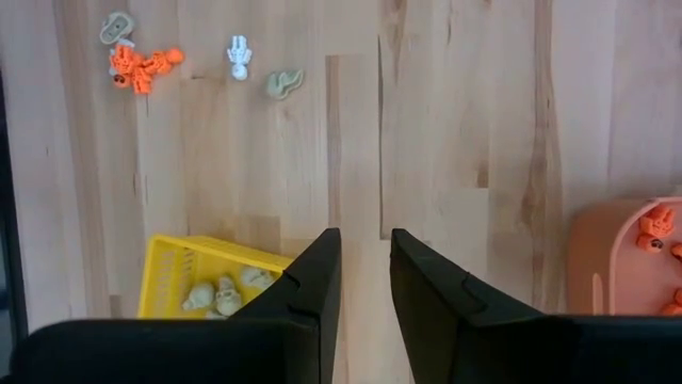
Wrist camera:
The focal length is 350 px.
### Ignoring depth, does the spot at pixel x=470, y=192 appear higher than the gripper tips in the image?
Yes.

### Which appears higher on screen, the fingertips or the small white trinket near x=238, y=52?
In the picture, the small white trinket near x=238, y=52 appears higher than the fingertips.

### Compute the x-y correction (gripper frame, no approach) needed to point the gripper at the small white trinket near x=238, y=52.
You'd go 3.7 in to the left and 2.4 in up.

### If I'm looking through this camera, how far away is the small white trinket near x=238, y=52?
It's roughly 11.3 in from the lens.

